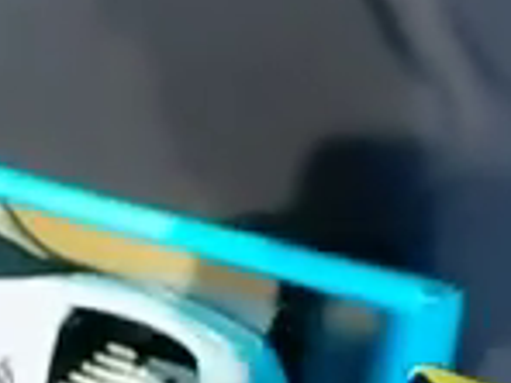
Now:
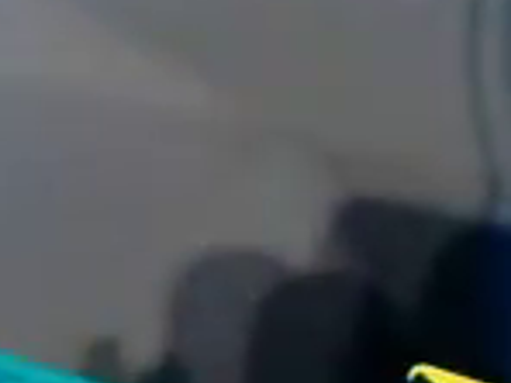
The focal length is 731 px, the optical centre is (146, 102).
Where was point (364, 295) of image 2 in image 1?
[266, 106]
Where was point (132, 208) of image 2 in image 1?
[61, 32]
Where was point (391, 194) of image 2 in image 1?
[292, 17]
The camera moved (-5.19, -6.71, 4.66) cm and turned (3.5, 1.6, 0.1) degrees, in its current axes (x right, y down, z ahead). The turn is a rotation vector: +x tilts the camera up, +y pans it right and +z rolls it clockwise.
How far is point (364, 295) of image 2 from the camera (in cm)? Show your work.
Same point in image 1: (266, 106)
Lens distortion: too large to triangulate
Depth ≈ 32.9 cm
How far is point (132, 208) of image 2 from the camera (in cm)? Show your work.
Same point in image 1: (61, 32)
Lens distortion: small
Corrected for the turn = (61, 32) rotated by (-3.5, -1.6, -0.1) degrees = (41, 77)
Disparity in y = 77 - 208 = -131 px
Pixels from centre = 77 - 102 = -25 px
Depth = (focal length * move down - pixels from centre * move ahead) / disparity = (731 * (-6.71) - (-25) * 4.66) / (-131) = (-4905.01 - (-116.5)) / (-131) = -4788.51 / (-131) = 36.6 cm
